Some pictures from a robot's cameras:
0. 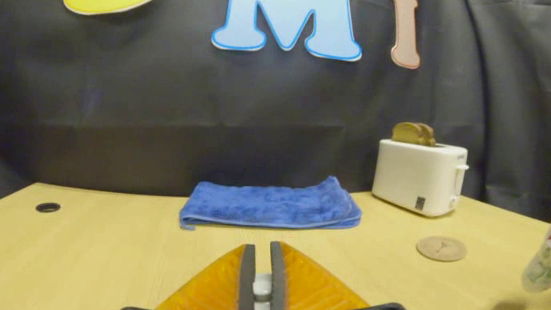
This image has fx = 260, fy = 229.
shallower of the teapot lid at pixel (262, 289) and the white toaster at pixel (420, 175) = The teapot lid.
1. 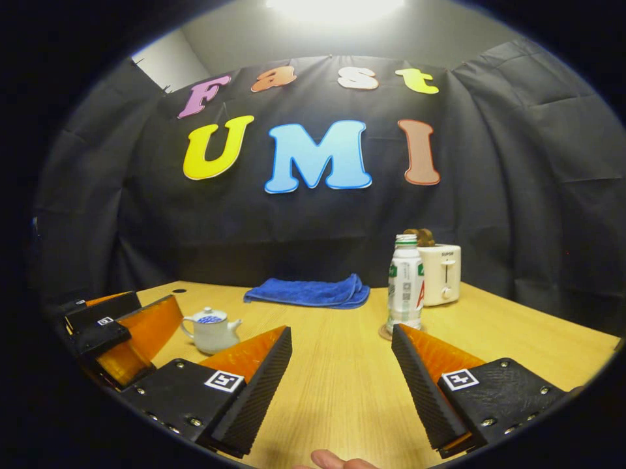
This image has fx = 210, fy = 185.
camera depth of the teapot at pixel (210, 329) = 24.1 centimeters.
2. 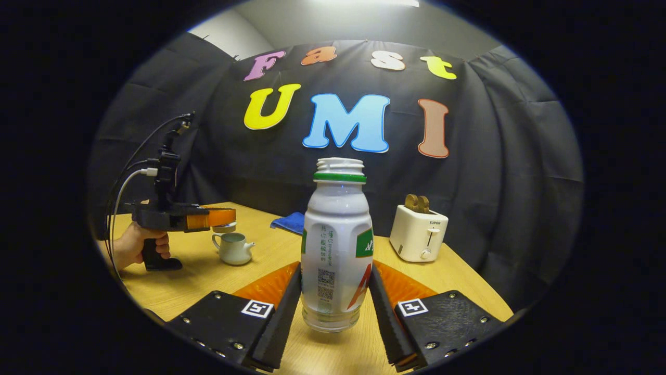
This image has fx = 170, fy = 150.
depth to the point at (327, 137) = 62.9 centimeters.
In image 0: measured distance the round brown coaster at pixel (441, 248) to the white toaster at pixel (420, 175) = 20.6 centimeters.
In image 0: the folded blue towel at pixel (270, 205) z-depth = 50.8 centimeters.
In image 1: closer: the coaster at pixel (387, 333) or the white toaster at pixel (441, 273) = The coaster.
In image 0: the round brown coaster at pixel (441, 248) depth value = 34.9 centimeters.
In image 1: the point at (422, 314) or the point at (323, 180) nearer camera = The point at (422, 314).
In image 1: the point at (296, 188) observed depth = 65.1 centimeters.
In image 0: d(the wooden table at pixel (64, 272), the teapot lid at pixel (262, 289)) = 32.1 centimeters.
